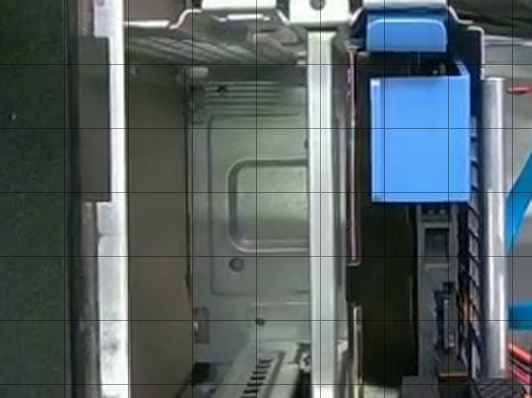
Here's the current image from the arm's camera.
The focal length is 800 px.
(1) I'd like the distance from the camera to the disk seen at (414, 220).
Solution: Somewhere near 17cm.
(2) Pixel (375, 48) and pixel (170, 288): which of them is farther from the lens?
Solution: Pixel (170, 288) sits farther back.
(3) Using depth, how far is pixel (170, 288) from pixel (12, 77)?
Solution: roughly 15cm
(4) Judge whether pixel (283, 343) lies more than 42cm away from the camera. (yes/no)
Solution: no
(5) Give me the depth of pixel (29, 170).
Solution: Maybe 16cm.
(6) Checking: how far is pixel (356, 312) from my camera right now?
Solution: I'd estimate 18cm.
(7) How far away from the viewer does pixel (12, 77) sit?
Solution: Its depth is about 16cm.
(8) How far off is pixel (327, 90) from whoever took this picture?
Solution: Estimated at 17cm.
